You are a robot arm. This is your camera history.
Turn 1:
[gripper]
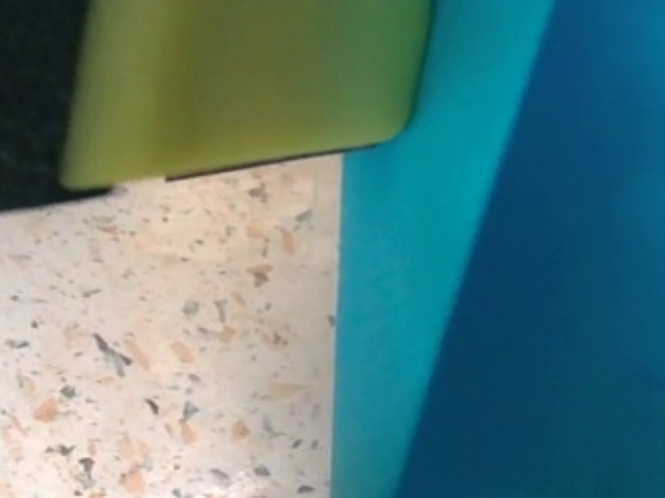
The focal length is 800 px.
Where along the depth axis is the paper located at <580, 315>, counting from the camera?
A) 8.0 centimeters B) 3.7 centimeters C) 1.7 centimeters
A

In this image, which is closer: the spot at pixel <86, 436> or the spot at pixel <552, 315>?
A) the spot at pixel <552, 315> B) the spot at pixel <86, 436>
A

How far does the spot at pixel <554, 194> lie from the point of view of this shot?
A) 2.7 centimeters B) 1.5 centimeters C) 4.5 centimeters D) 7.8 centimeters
D

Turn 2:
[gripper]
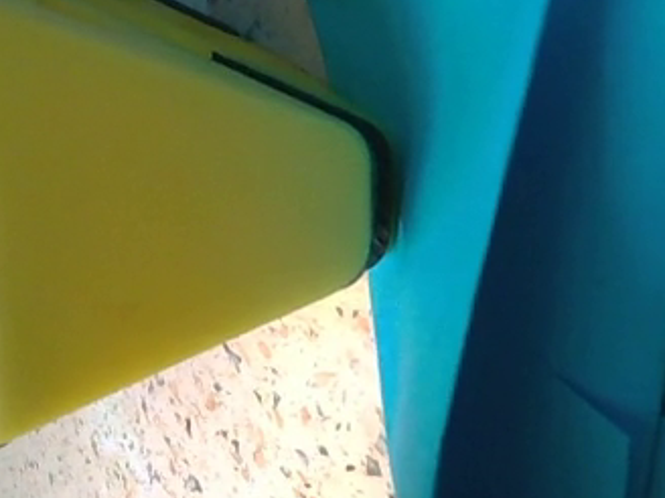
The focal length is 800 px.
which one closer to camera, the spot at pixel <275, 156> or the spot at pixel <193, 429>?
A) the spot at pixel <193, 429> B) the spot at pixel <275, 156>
B

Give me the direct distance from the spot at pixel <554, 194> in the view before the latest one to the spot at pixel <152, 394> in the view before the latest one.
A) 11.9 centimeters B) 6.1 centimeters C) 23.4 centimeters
B

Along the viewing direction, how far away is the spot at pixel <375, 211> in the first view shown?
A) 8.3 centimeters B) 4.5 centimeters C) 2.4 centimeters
A

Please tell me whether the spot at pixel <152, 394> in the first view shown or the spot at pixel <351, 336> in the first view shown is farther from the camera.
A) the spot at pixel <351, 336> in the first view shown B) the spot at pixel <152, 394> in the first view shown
B

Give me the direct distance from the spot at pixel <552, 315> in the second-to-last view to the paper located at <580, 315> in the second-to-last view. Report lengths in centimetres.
0.3 centimeters

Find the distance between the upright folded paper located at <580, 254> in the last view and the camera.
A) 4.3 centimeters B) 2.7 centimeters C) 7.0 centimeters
C

